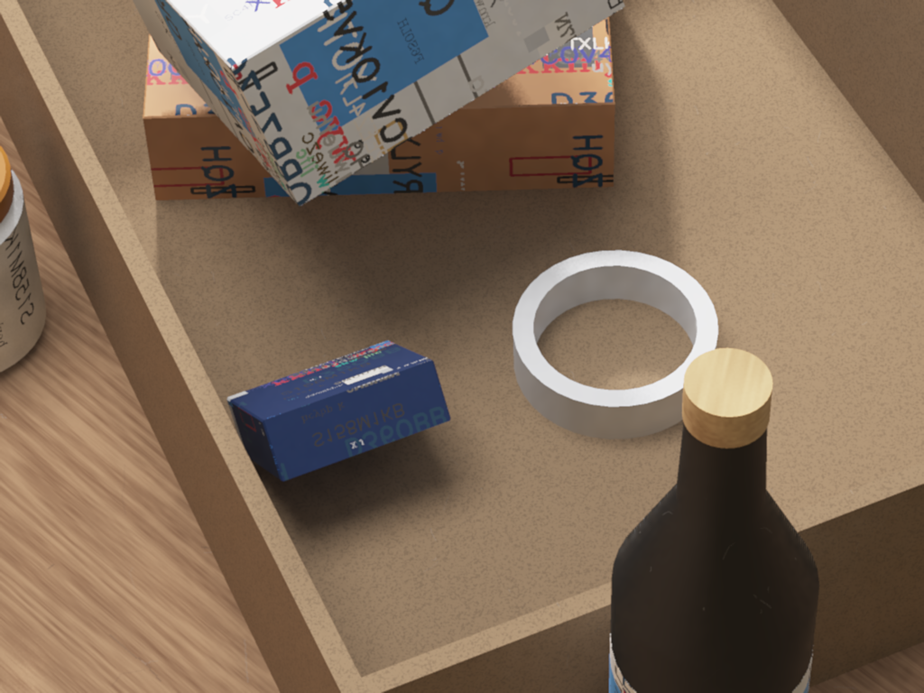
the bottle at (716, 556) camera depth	3.5 feet.
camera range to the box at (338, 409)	4.3 feet.
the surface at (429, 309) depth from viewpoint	4.7 feet.
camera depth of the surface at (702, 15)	5.1 feet.
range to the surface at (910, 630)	4.2 feet.
